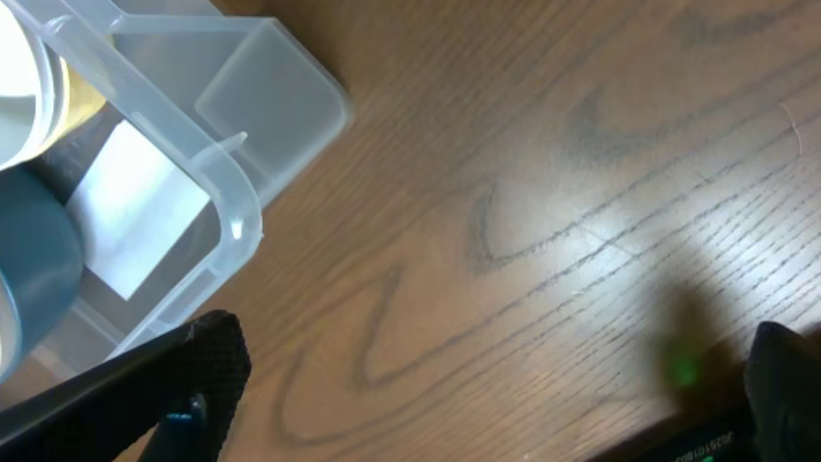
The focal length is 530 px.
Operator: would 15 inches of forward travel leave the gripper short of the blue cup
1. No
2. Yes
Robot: 1.
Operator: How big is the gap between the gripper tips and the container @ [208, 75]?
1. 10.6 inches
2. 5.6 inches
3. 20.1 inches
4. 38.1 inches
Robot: 1.
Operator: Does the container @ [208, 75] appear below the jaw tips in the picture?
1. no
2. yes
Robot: 1.
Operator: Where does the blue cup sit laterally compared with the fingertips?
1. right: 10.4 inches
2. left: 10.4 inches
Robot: 2.
